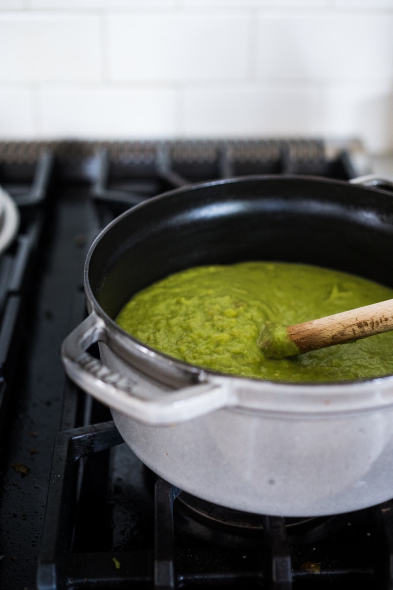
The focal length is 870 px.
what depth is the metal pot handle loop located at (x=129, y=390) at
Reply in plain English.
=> It's 49.6 centimeters away.
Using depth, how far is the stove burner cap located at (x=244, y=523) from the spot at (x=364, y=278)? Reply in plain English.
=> About 26.1 centimeters.
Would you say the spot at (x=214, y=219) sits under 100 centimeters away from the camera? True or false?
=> true
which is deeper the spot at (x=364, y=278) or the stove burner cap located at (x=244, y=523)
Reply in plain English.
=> It would be the spot at (x=364, y=278).
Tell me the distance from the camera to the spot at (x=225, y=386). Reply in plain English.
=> The camera is 49.2 centimeters from the spot at (x=225, y=386).
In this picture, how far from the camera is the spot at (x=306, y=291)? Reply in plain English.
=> 74.7 centimeters.
